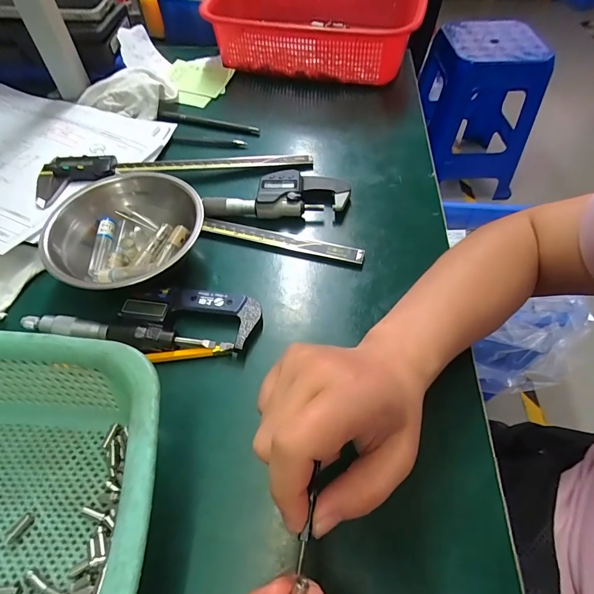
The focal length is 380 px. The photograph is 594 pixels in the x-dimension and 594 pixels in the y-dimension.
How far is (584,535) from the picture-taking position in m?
0.284

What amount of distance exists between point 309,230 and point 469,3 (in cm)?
252.7

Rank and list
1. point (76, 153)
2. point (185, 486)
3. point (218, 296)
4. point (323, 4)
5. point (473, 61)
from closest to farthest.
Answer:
point (185, 486) < point (218, 296) < point (76, 153) < point (323, 4) < point (473, 61)

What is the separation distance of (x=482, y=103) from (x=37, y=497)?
4.839 feet

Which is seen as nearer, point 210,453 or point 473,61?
point 210,453

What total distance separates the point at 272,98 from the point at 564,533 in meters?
0.548

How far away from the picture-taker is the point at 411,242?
0.359m

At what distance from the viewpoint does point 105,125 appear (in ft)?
1.463

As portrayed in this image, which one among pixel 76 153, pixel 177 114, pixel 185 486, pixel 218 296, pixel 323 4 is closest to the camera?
pixel 185 486

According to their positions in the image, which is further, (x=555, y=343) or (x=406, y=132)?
(x=555, y=343)

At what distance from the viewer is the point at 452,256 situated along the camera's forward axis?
305 millimetres

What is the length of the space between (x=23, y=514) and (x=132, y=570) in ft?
0.406

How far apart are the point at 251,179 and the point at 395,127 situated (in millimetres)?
199

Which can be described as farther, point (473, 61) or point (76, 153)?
point (473, 61)

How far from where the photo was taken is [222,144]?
1.470 feet

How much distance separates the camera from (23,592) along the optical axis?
21.6cm

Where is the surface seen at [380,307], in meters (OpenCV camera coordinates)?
(0.070, 0.009, 0.319)

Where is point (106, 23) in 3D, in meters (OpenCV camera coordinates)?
(-0.226, -0.325, 0.455)

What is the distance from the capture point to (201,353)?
29.4 centimetres

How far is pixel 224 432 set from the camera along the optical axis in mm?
270

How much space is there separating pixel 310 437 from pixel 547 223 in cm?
27.0

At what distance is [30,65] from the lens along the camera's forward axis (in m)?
0.477

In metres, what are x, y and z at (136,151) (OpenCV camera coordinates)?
(-0.178, -0.162, 0.424)
